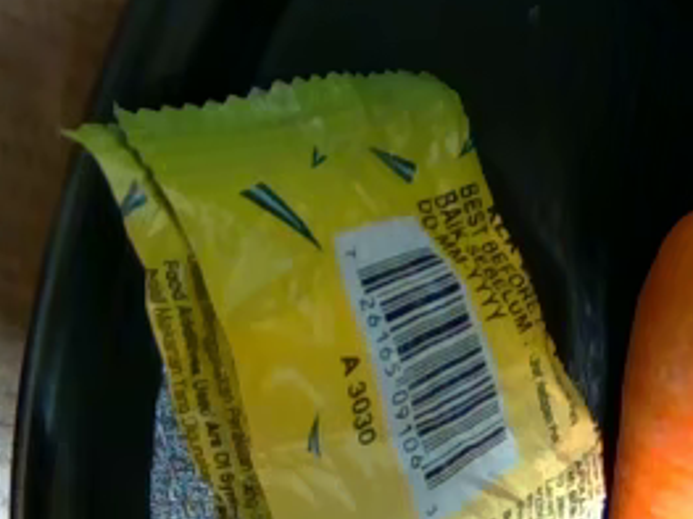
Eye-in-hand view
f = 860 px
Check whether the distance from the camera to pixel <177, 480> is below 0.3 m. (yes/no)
Yes.
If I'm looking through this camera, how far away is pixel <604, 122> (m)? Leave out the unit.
0.126
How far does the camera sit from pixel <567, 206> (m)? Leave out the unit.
0.127
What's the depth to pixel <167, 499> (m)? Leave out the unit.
0.124
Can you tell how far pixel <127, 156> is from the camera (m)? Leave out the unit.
0.077
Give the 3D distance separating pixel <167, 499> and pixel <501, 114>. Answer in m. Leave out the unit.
0.074
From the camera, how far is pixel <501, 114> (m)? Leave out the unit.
0.122
